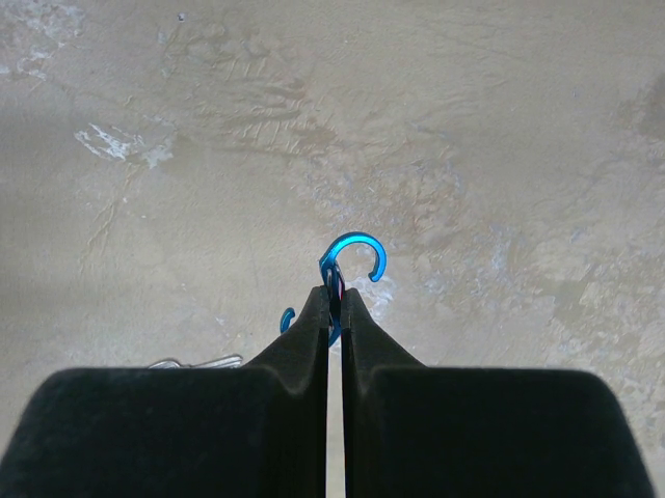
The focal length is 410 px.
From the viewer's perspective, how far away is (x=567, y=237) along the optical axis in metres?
0.25

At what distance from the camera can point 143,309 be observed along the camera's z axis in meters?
0.22

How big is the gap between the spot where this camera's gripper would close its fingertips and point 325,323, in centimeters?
4.3

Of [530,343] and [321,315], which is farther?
[530,343]

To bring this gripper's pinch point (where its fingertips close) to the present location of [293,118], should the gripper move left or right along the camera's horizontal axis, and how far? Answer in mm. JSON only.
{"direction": "left", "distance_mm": 23}

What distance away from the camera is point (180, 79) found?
0.20 m

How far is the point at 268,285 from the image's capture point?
8.98 inches

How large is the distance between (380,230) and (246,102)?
99 millimetres

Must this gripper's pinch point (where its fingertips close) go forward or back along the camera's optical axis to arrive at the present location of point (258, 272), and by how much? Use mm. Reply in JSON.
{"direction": "forward", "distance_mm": 76}

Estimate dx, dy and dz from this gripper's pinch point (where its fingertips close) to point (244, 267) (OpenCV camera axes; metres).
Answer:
(-0.051, -0.009, 0.074)

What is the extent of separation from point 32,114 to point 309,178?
13.6 cm

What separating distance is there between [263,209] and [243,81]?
0.215 ft

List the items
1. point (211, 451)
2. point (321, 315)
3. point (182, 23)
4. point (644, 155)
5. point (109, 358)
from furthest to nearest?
point (644, 155) > point (109, 358) > point (182, 23) > point (321, 315) > point (211, 451)

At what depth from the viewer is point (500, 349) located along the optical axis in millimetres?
261

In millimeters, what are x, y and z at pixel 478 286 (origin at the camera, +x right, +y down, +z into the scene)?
(85, 20, 250)

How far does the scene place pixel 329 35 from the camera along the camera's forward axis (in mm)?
209

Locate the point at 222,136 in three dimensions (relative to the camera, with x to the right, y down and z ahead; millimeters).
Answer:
(-60, -61, 210)

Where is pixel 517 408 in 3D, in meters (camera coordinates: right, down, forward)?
(0.014, 0.012, 0.032)

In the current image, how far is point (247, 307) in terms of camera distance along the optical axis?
228mm

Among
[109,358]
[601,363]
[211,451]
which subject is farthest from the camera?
[601,363]

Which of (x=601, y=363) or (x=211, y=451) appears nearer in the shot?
(x=211, y=451)

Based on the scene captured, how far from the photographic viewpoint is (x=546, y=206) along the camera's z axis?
0.25 m

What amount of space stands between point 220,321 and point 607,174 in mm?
249

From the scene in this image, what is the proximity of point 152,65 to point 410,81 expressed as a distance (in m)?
0.13

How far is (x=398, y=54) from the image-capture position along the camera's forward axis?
0.22 meters

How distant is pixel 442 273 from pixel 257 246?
10.9cm

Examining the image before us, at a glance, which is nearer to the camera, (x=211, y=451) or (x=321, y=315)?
(x=211, y=451)
